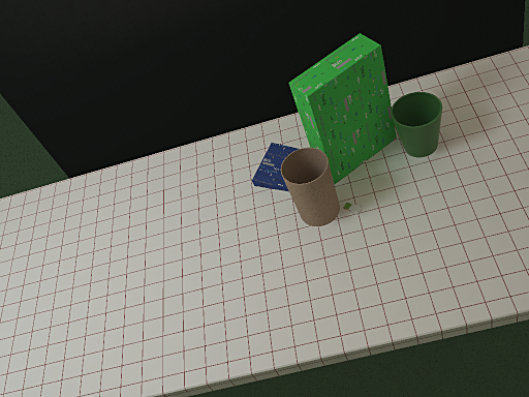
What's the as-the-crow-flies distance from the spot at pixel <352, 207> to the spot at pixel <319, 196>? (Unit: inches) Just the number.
3
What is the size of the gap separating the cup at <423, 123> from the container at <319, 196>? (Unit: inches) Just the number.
5
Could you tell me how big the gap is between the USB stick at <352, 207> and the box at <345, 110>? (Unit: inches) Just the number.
2
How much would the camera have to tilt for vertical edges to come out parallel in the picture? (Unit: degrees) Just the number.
48
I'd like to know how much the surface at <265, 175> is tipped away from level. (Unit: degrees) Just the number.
9
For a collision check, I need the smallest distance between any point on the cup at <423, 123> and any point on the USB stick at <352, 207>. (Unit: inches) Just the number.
5
